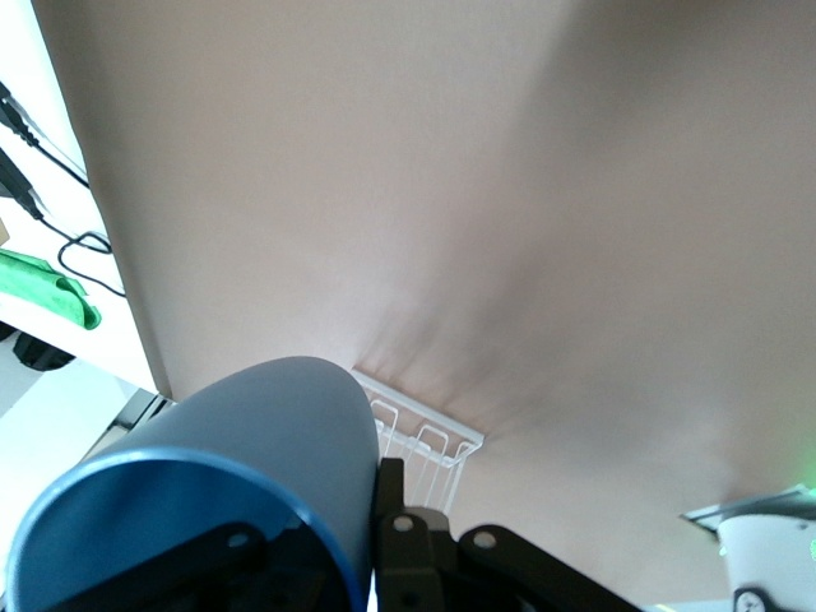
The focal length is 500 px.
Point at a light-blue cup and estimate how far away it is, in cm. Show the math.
Position in the image: (270, 449)
Opposite edges: (51, 484), (373, 483)
Size in pixels = √((373 − 51)² + (484 − 483)²) = 322 px
Real size ≈ 7.7 cm
Distance = focal length × real size / size in pixels = 500 × 7.7 / 322 = 12.0 cm
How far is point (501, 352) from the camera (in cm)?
58.1
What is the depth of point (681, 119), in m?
0.33
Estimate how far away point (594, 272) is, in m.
0.44
